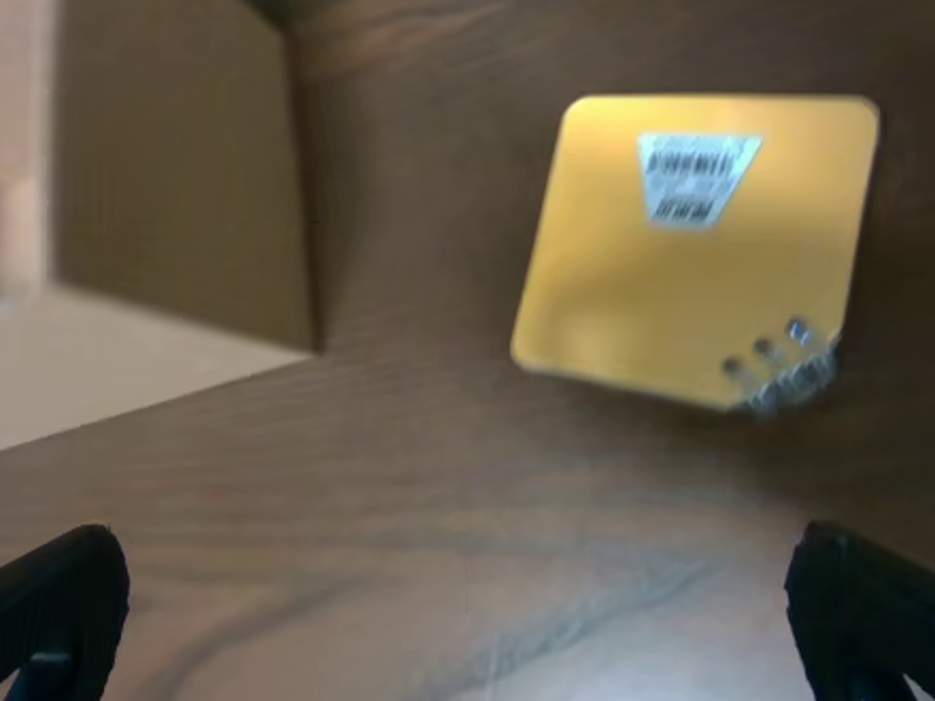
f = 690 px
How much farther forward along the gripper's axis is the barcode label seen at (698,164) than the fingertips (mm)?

108

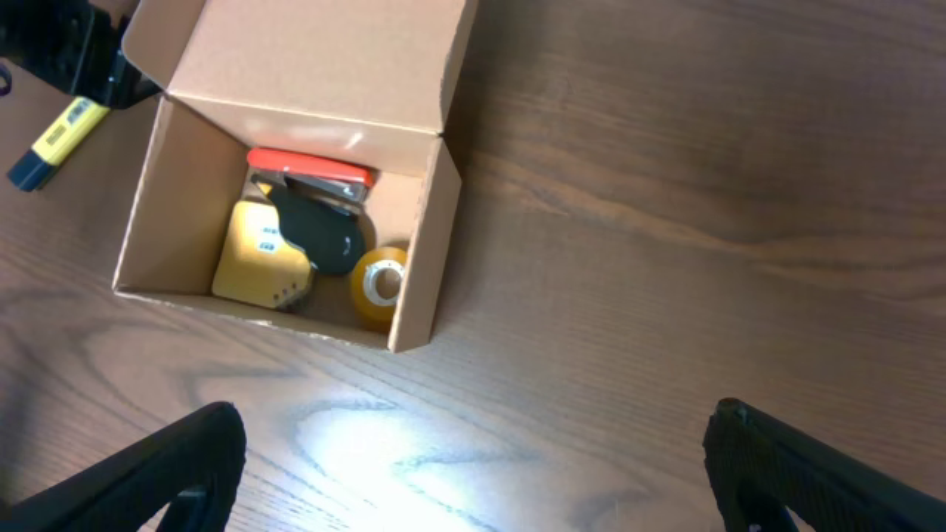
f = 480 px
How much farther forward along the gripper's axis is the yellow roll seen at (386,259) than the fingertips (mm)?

263

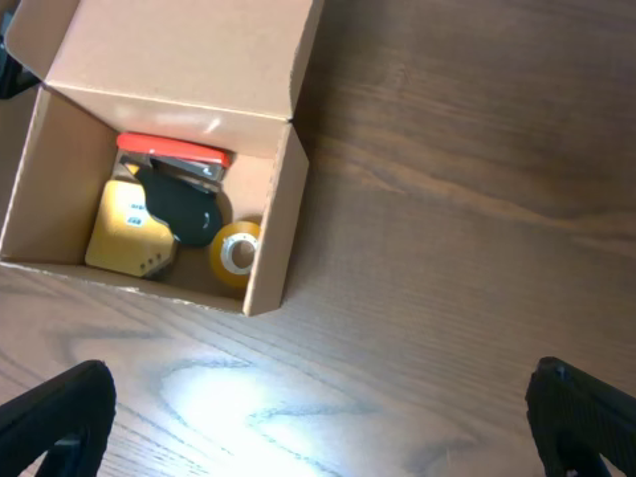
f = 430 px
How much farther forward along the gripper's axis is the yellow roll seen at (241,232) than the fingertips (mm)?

263

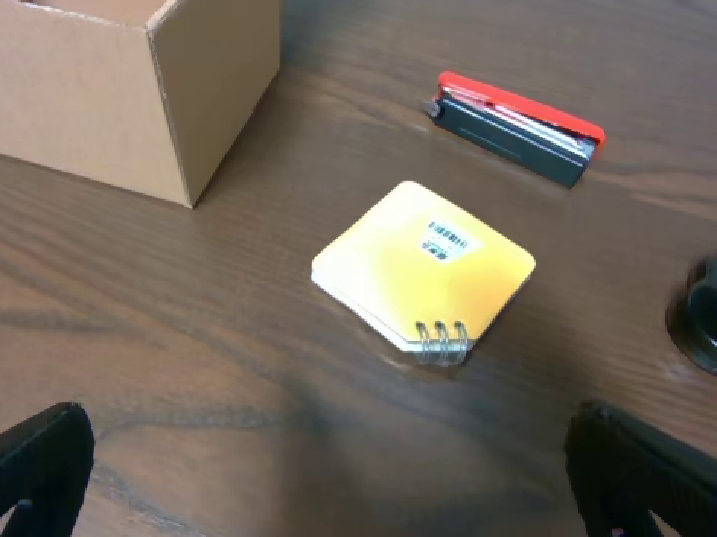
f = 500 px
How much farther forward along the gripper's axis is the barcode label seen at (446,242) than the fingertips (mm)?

149

